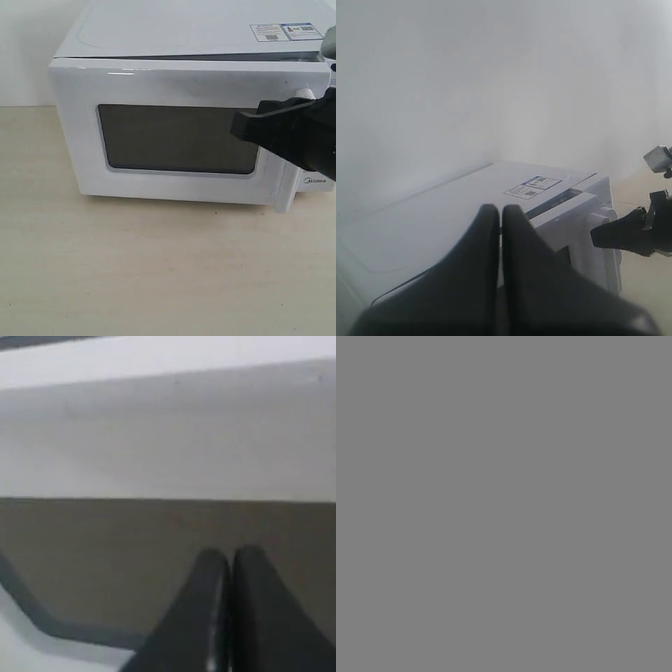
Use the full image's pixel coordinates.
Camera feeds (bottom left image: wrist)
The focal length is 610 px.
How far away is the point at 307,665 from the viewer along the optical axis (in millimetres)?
79

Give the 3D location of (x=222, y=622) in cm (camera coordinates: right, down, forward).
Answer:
(0.8, 1.8, 9.5)

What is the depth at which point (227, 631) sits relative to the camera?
0.102 meters

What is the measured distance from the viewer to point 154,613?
313mm

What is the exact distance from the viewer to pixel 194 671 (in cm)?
7.8

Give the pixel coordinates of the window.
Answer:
[184,567]

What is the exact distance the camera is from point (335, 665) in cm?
7.9

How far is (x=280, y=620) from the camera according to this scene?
9.0cm

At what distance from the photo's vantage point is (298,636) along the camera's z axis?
8.6 centimetres

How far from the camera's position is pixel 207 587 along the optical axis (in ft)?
0.327
